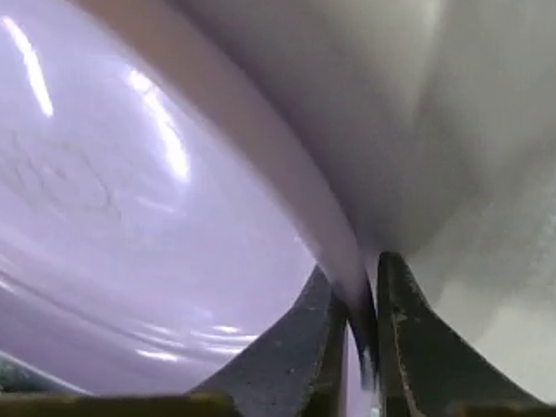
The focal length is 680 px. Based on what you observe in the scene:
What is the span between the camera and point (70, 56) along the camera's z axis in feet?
0.433

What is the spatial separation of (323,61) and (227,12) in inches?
0.69

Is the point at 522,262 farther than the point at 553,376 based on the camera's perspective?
No

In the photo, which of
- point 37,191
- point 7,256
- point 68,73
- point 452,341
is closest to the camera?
point 452,341

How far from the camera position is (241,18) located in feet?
0.364

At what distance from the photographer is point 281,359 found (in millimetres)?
91

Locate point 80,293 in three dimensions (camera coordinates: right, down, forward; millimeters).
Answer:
(-62, 27, 229)

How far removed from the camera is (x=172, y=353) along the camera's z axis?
0.743 ft

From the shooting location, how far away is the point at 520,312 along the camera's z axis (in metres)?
0.142

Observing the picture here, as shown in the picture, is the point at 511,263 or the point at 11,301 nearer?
the point at 511,263

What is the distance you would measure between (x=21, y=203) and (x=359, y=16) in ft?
0.431

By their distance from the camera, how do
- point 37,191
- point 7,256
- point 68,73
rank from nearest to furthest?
point 68,73
point 37,191
point 7,256

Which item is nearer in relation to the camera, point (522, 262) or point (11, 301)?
point (522, 262)

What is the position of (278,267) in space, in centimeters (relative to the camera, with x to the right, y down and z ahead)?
(0.0, 1.3, 15.9)

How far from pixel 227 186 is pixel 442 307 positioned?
5.8 cm

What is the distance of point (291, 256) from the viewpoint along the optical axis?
5.94 inches

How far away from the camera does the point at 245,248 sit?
6.33 inches

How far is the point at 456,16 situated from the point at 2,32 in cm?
9.0

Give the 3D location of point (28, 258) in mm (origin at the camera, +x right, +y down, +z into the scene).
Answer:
(-76, 15, 226)

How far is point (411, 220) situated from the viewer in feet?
0.440

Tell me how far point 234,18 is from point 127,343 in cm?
14.9

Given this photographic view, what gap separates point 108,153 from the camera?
155mm
